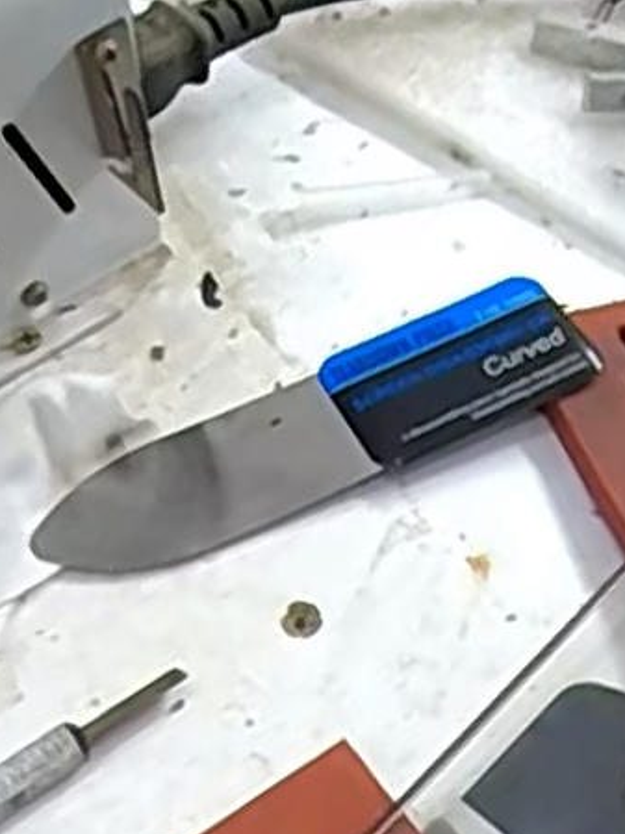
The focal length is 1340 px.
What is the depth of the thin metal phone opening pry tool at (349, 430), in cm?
27.7
